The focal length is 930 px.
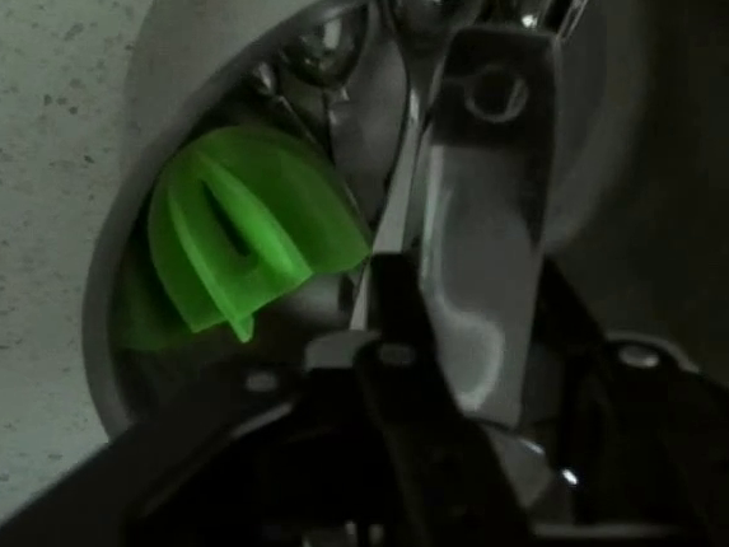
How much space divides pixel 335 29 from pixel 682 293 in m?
0.123

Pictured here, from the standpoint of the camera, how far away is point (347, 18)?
0.255m

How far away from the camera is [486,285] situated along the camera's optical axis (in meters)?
0.146

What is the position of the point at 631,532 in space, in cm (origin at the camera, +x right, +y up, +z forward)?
(2.7, -2.7, 10.1)

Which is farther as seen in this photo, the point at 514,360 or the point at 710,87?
the point at 710,87

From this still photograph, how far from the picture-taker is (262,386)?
119mm

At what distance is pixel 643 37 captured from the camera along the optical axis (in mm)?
271

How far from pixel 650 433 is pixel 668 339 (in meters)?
0.177

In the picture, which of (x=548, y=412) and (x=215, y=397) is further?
(x=548, y=412)

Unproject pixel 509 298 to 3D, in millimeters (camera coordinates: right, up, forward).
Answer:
(22, -4, 147)

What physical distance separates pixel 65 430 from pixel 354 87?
17.3 centimetres

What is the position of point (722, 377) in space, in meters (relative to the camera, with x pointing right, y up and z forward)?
(0.093, -0.027, 0.257)

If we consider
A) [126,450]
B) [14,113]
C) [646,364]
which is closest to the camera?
[126,450]

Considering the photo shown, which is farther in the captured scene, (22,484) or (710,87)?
(22,484)

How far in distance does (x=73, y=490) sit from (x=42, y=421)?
0.258 metres

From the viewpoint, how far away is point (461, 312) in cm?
14.7

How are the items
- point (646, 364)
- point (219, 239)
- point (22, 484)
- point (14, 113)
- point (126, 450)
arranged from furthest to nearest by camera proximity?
point (22, 484)
point (14, 113)
point (219, 239)
point (646, 364)
point (126, 450)

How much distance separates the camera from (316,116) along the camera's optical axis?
273mm

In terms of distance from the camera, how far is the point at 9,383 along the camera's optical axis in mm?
324

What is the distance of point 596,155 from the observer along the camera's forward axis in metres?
0.302

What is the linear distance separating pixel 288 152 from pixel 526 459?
128mm

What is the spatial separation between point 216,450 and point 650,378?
0.191 ft

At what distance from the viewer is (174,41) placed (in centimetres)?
19.8
